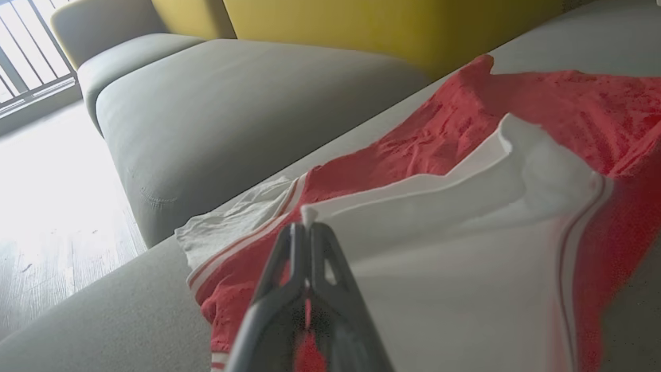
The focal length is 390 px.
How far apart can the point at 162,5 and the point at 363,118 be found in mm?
2147

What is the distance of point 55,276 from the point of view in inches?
44.89

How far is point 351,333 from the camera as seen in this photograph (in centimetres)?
7.2

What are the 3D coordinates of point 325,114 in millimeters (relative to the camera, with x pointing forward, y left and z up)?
(667, 9, 122)

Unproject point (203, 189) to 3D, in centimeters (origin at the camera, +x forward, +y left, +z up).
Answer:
(58.5, 19.4, -0.6)

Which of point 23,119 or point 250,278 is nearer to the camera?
point 250,278

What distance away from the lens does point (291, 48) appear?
96.8 centimetres

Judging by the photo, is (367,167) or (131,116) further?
(131,116)

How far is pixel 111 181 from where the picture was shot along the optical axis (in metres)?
1.590

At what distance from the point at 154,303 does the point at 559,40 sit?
0.582m

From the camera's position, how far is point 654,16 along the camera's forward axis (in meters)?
0.511

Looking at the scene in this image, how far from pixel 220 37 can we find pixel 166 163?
4.046 feet

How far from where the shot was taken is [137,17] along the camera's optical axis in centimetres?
235.1

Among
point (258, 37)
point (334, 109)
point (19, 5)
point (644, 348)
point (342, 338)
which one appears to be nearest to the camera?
point (342, 338)

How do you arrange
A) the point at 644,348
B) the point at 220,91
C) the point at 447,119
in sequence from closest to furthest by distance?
1. the point at 644,348
2. the point at 447,119
3. the point at 220,91

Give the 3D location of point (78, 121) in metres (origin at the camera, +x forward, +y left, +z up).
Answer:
(2.511, 1.709, 0.436)

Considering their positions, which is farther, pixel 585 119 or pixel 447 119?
pixel 447 119

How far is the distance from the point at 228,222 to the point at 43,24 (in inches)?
148.35

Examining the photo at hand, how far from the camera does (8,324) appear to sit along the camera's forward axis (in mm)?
1008

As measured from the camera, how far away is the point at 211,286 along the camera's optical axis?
11.58 inches

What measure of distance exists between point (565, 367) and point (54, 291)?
1.288 m

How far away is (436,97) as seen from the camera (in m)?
0.444

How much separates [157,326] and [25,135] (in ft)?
10.202
